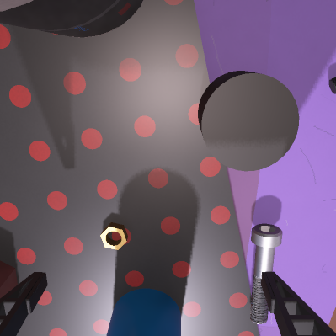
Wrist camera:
<question>Tell me the gap between the fingertips and the cap seen at x=247, y=120. Use mm.</question>
<answer>Around 61 mm to the cap seen at x=247, y=120.</answer>
<question>Am I, at my fingertips, closer than 80 mm to the nut seen at x=114, y=242? (Y/N)</question>
<answer>Y</answer>
<question>In order to align with the bolt seen at x=263, y=265, should the arm translate left or right?</question>
<answer>Right, as far as I can tell.</answer>
<question>How far in the gripper's pointing direction does the bolt seen at x=263, y=265 lie beyond the fingertips, in mm?</question>
<answer>About 27 mm along the axis.</answer>
